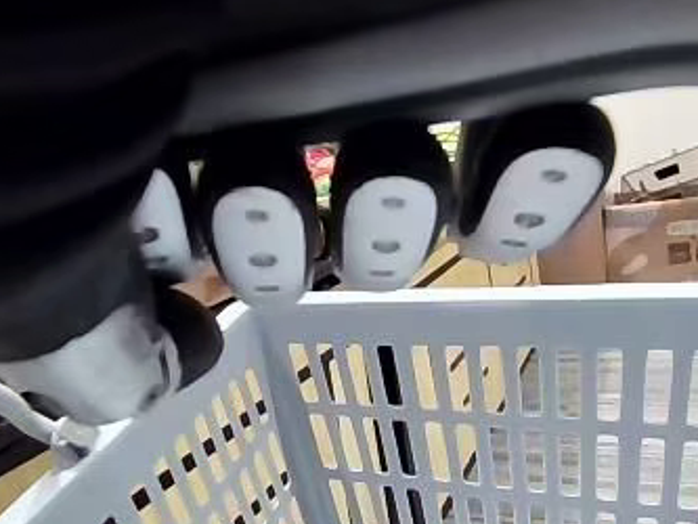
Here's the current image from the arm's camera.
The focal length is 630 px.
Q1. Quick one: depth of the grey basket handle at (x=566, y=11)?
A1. The camera is 6.8 cm from the grey basket handle at (x=566, y=11).

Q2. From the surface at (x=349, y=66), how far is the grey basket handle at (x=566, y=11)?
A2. I get 2.2 cm.

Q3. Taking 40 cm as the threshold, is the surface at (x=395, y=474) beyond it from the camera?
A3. no

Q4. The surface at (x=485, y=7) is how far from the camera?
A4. It's about 6.8 cm away.

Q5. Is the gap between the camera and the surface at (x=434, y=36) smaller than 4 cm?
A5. no

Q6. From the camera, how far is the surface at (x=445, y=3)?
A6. Roughly 6.8 cm from the viewpoint.

